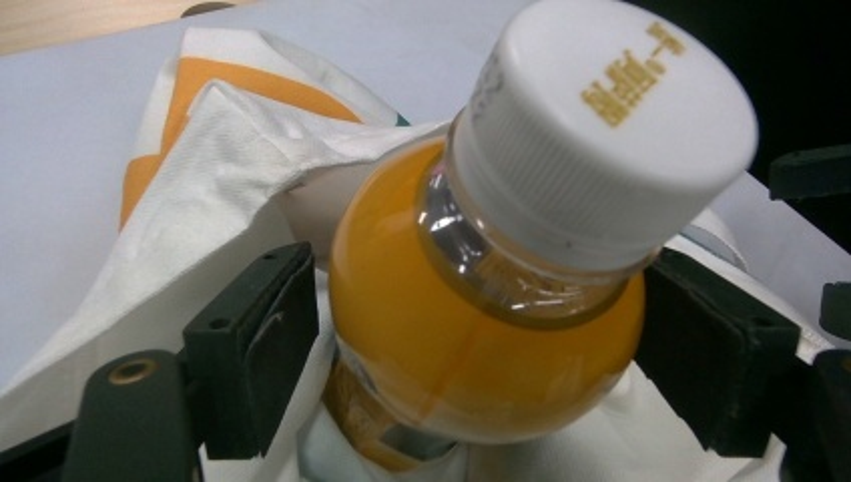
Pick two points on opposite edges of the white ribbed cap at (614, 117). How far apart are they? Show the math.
Actual span ~ 2.8 cm
Edges: (533, 252), (670, 25)
Span in pixels = sqrt((670 - 533)**2 + (252 - 25)**2) = 265 px
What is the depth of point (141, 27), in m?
0.262
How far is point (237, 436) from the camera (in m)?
0.066
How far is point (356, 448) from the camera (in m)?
0.141
